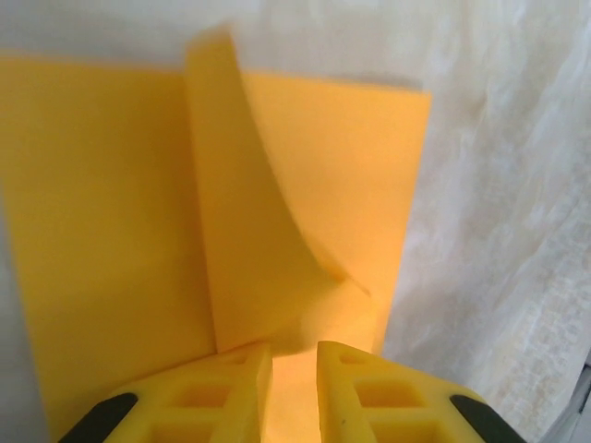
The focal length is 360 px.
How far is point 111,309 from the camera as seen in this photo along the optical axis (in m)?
0.064

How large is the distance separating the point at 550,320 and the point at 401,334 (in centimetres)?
20.5

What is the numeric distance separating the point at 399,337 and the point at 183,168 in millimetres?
105

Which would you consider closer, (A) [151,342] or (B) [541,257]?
(A) [151,342]

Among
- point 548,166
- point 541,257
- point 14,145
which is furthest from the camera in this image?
point 541,257

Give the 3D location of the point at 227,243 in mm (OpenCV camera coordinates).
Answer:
(-13, 4, 74)

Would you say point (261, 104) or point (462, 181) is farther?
point (462, 181)

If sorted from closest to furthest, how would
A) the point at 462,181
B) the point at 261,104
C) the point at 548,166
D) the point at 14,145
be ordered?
the point at 14,145 → the point at 261,104 → the point at 462,181 → the point at 548,166

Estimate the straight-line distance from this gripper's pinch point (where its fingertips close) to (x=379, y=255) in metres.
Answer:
0.039

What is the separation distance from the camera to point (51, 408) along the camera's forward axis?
64 millimetres

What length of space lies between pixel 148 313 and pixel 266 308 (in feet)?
0.091

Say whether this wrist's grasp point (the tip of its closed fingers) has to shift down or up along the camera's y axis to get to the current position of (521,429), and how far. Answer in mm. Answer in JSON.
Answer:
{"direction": "down", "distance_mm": 153}

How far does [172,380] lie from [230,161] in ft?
0.142

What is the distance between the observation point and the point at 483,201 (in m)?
0.142

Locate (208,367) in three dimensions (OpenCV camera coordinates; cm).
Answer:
(-1.6, 2.9, 7.3)

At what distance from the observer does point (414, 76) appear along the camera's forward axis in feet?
0.312

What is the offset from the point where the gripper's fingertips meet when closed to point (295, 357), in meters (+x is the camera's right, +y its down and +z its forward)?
(0.001, 0.002, 0.005)

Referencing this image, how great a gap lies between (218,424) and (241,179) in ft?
0.140

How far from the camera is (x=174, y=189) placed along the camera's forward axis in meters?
0.064

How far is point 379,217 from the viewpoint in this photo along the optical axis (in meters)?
0.103

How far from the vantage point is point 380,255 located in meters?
0.110

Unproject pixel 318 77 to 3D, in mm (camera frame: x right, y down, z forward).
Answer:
(6, -31, 76)

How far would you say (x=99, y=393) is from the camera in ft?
0.224

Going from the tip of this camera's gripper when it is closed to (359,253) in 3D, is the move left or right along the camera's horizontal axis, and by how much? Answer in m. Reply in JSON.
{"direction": "right", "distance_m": 0.019}

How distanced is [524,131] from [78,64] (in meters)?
0.158

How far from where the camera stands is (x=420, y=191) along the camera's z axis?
113 mm

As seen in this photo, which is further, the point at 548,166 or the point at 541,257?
the point at 541,257
